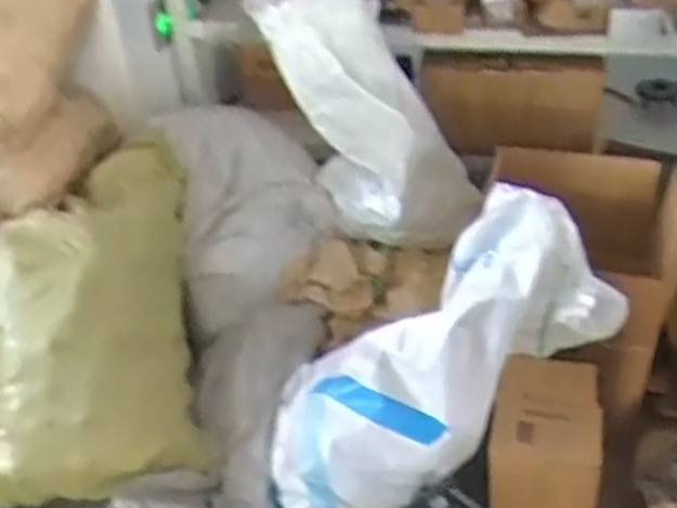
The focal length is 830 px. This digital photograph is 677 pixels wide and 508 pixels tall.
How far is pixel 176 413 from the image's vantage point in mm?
1677

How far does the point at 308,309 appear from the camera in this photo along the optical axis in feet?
5.91

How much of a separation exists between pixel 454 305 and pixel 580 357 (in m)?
0.28

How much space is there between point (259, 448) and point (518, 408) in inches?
19.64

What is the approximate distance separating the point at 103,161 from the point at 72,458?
67.8 cm

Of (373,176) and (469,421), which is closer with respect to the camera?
(469,421)

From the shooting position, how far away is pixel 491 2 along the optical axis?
6.728 ft

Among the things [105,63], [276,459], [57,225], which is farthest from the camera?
[105,63]

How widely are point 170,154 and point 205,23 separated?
0.43 m

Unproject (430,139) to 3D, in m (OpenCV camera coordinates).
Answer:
(0.190, -0.236, 1.709)

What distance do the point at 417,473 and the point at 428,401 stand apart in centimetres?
12.9

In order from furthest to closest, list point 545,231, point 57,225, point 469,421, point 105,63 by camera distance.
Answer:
point 105,63 > point 57,225 > point 469,421 > point 545,231

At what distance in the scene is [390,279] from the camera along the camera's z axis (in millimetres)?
1886

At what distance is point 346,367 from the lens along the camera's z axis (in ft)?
4.68

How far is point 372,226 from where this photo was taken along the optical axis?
69.82 inches

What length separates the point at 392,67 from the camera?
5.347 feet

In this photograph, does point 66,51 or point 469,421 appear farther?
point 66,51

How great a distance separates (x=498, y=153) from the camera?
5.783 ft

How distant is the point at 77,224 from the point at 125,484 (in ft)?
1.70

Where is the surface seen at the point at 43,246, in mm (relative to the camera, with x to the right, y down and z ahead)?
(-578, -15, 1650)

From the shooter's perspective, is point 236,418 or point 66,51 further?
point 66,51

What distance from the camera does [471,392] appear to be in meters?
1.32

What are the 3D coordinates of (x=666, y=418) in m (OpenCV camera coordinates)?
(0.629, 0.316, 1.586)
